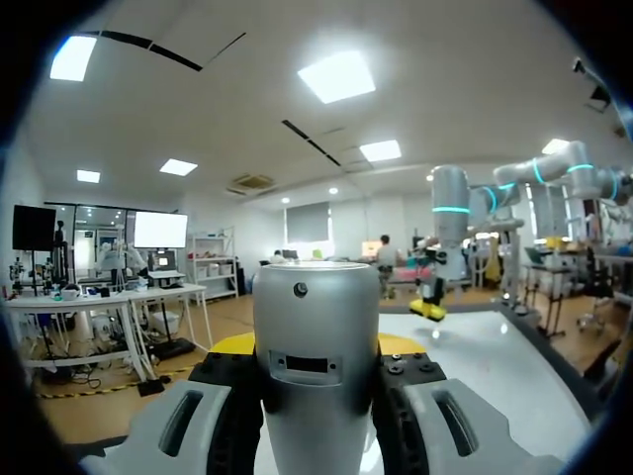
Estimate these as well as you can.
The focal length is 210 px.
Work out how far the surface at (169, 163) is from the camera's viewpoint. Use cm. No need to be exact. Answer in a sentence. Relative to the camera, the surface at (169, 163) sits at a depth of 264 cm.
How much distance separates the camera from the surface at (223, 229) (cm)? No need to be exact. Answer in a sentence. The z-distance from the camera to the surface at (223, 229) is 484 cm.
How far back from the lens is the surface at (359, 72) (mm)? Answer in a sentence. The depth of the surface at (359, 72) is 1412 mm.
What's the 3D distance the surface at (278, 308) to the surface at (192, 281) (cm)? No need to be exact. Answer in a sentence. Measured point to point, the surface at (278, 308) and the surface at (192, 281) are 486 cm apart.
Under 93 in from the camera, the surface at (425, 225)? No.
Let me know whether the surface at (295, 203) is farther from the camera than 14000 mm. No.
